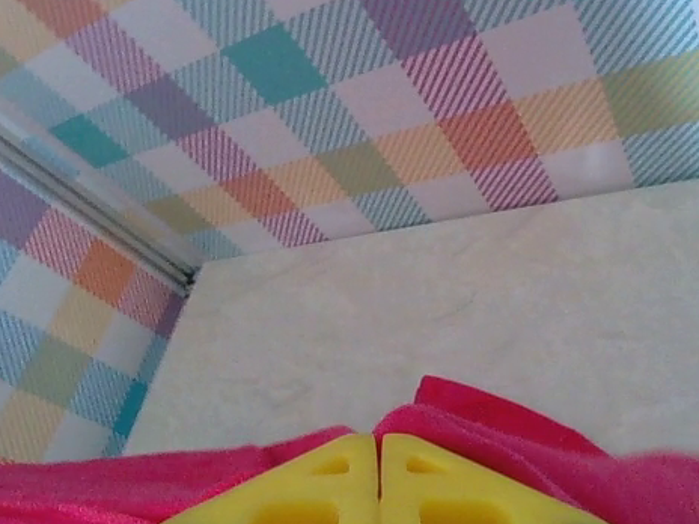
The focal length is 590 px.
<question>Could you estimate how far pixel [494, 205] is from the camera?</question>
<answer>~748 mm</answer>
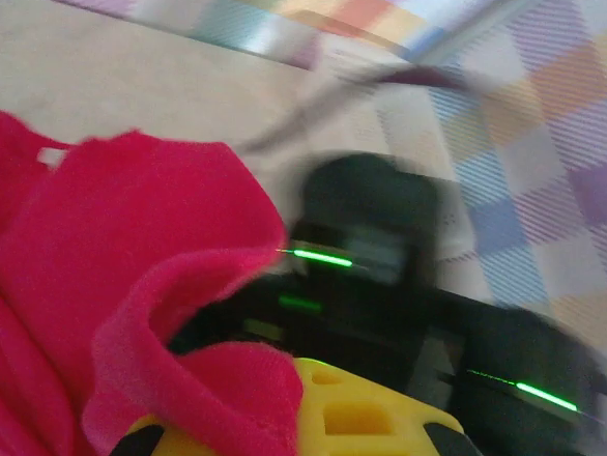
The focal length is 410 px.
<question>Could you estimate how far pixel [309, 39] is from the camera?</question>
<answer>~636 mm</answer>
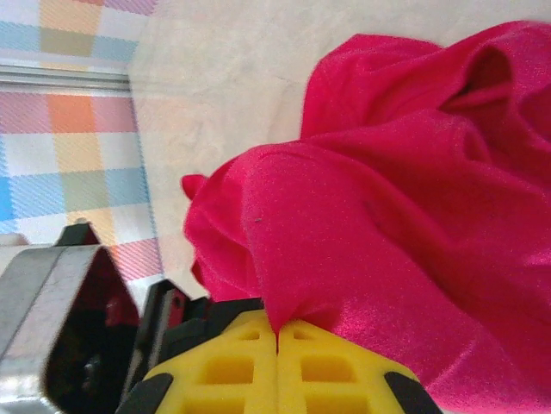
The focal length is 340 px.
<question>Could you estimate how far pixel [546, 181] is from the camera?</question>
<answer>~159 mm</answer>
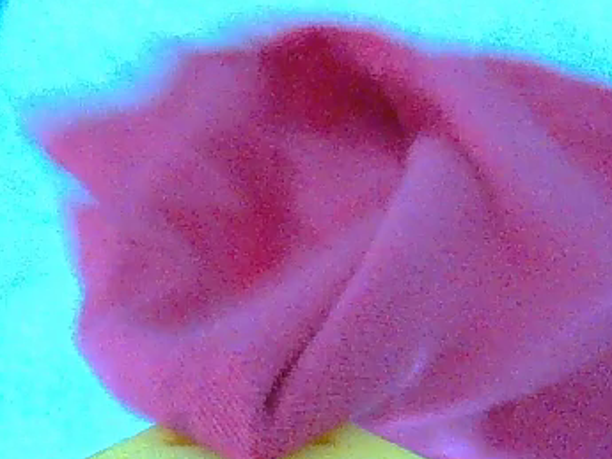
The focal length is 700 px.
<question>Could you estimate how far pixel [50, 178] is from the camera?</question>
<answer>~623 mm</answer>
